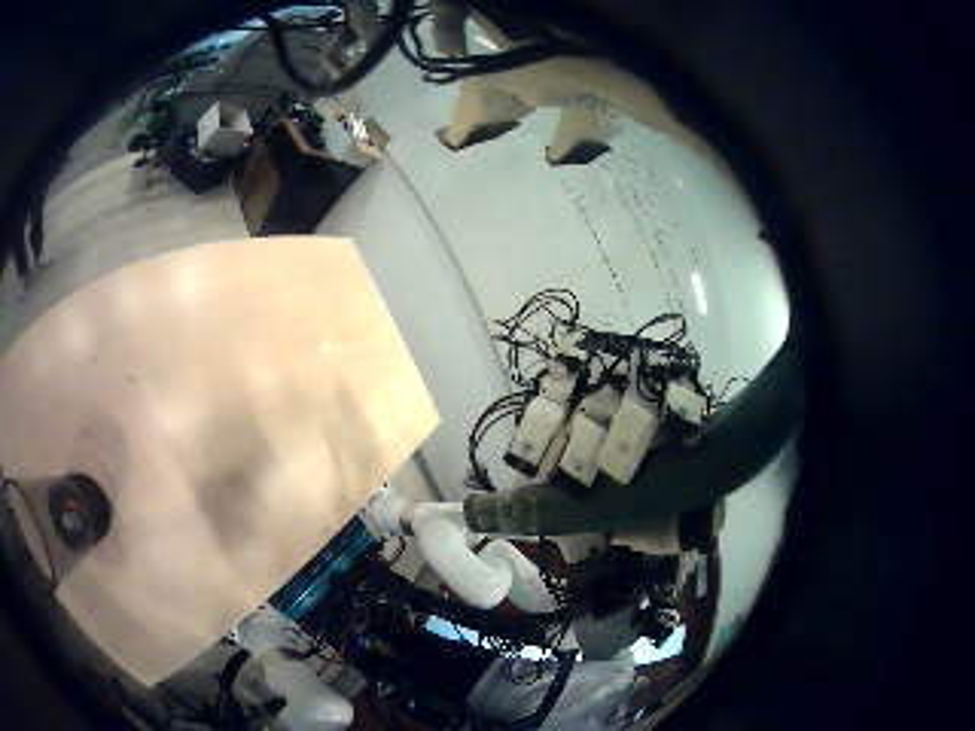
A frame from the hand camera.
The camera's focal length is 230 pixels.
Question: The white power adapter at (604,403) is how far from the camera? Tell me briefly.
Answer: Roughly 83mm from the viewpoint.

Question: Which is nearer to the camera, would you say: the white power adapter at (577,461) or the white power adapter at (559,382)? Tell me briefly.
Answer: The white power adapter at (577,461) sits closer.

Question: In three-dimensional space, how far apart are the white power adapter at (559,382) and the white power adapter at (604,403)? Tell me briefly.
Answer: Just about 31mm.

